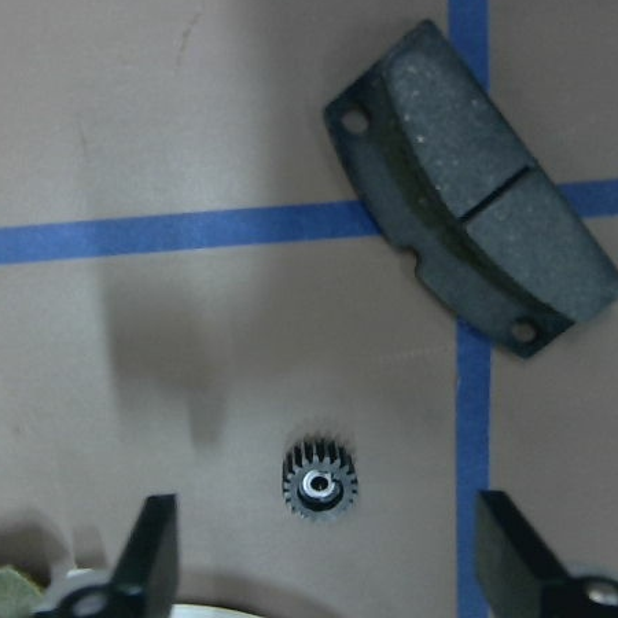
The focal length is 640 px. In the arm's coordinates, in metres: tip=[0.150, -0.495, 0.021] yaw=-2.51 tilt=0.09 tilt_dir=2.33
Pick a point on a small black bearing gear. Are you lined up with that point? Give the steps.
Small black bearing gear: at (319, 478)
Where the gripper would land: (317, 478)
Gap right in the image ≈ 0.001 m
Gap up in the image ≈ -0.002 m
Image right, in the arm's axes = (cos(yaw), sin(yaw)) = (cos(-2.51), sin(-2.51)) = (-0.807, -0.590)
Image up, in the arm's axes = (-sin(yaw), cos(yaw)) = (0.590, -0.807)
Move = gap right · image right + gap up · image up = 0.001 · (-0.807, -0.590) + (-0.002) · (0.590, -0.807) = (-0.002, 0.001) m
Target = tip + move = (0.150, -0.495) + (-0.002, 0.001) = (0.148, -0.494) m
Length of the move = √((-0.002)² + 0.001²) = 0.002 m
Lined up (within 0.02 m)? 0.002 < 0.02, so yes
